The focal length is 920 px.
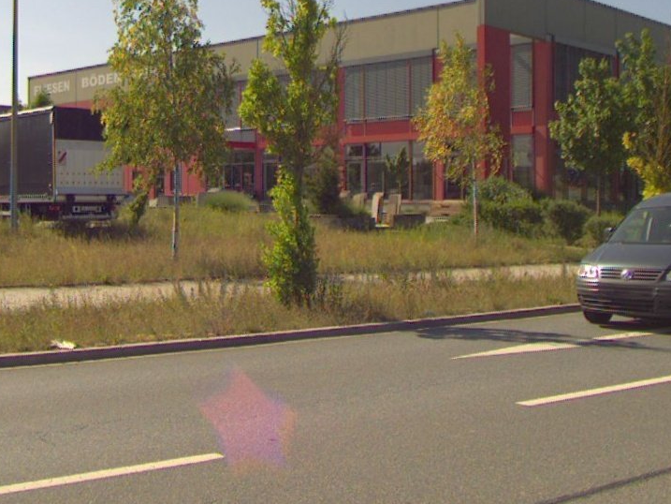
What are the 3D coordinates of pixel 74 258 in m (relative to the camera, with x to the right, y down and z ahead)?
(-4.82, 0.14, 16.64)

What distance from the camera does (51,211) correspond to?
2508 centimetres

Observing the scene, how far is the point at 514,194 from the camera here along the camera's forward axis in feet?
127

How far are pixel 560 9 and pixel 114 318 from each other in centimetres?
4532

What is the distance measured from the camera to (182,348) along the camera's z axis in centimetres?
959

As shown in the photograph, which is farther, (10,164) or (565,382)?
(10,164)

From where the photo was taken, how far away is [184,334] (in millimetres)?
10062

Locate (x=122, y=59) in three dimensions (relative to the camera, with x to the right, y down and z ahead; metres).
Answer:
(-4.70, -4.11, 19.97)

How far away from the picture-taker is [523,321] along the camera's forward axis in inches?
510

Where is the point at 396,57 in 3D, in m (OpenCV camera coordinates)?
(3.37, -10.79, 54.83)

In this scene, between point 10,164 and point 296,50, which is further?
point 10,164

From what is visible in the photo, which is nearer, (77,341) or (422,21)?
(77,341)

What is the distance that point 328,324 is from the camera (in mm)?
11647

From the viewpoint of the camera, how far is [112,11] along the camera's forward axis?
19.6 m

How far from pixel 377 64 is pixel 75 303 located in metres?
45.6

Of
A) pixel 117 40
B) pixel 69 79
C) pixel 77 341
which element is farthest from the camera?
pixel 69 79

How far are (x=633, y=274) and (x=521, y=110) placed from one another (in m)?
38.4

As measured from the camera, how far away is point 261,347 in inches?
384

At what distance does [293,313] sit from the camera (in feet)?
39.2

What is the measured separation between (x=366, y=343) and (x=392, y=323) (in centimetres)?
193

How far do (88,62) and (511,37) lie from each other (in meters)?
35.8

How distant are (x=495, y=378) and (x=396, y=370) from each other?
2.81 ft

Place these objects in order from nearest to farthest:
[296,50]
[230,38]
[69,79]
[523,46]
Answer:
[296,50]
[523,46]
[230,38]
[69,79]
